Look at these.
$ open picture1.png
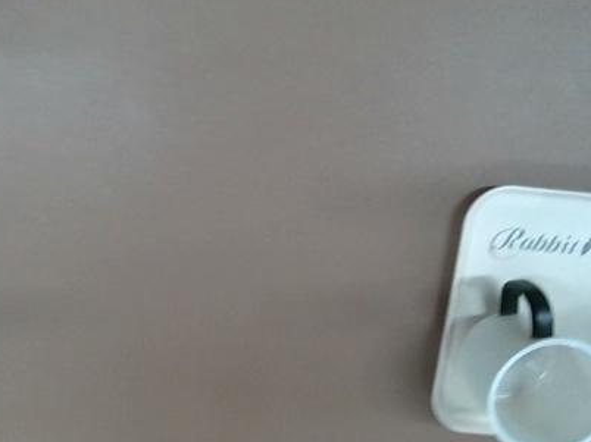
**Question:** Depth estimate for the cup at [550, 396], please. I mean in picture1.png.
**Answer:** around 49.9 cm

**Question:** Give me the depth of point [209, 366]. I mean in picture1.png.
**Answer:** around 49.6 cm

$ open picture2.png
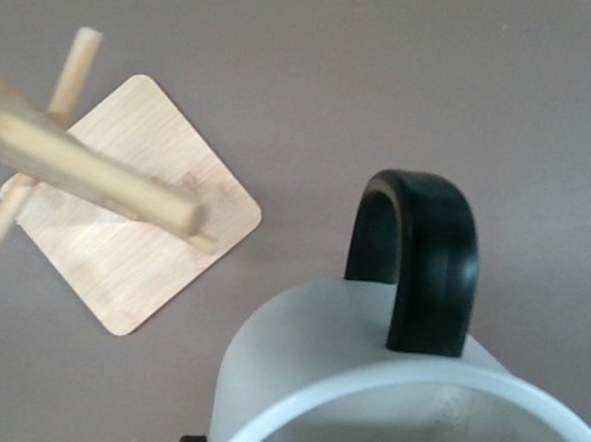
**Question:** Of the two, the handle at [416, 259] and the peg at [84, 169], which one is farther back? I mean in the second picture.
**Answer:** the peg

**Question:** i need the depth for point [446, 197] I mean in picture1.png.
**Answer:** around 49.1 cm

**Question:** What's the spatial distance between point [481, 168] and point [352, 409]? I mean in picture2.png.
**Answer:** around 35.7 cm

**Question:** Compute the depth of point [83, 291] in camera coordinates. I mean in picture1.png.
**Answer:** around 47.9 cm

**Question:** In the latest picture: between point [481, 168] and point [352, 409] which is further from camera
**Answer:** point [481, 168]

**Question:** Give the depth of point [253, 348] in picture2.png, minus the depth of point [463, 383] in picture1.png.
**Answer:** -36.2 cm

